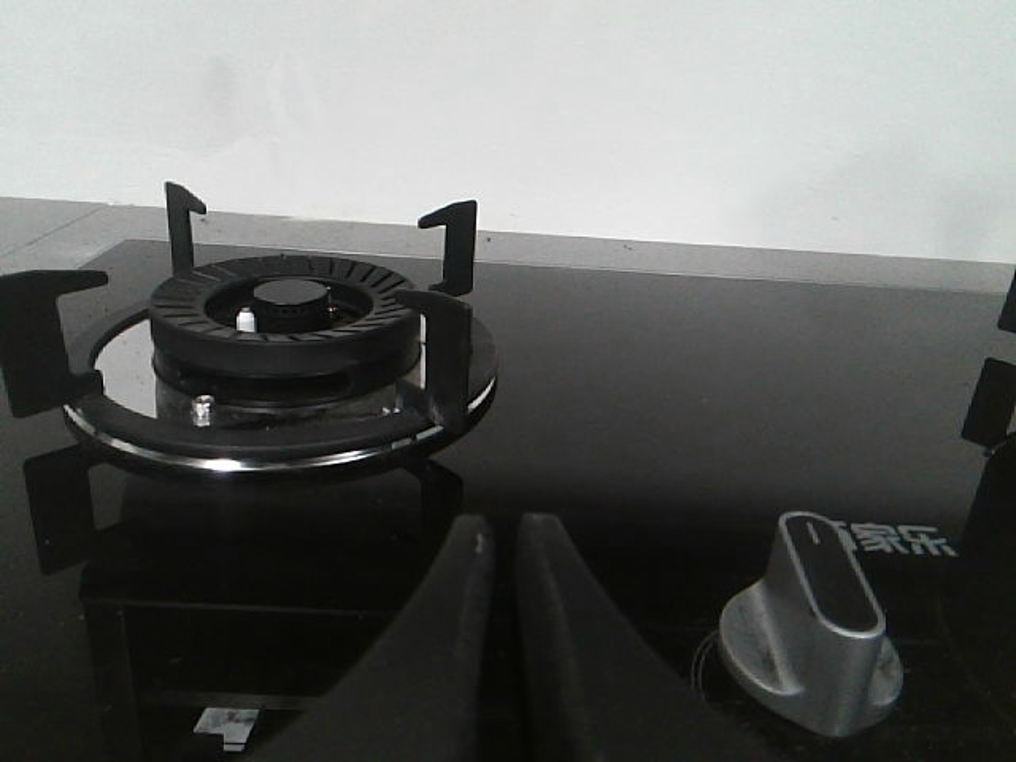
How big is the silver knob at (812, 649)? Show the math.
Physical size ≈ 3.9 cm
Opposite edges: (774, 712), (862, 570)
Size in pixels = sqrt((862 - 774)^2 + (712 - 570)^2) = 167 px
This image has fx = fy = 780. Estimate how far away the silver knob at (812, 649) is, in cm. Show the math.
Distance = focal length * physical size / size in pixels = 780 * 3.9 / 167 = 18.2 cm
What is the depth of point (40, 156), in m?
0.559
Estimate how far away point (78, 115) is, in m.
0.547
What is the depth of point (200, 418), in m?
0.276
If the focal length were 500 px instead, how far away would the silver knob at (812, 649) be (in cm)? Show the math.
Distance = focal length * physical size / size in pixels = 500 * 3.9 / 167 = 11.7 cm
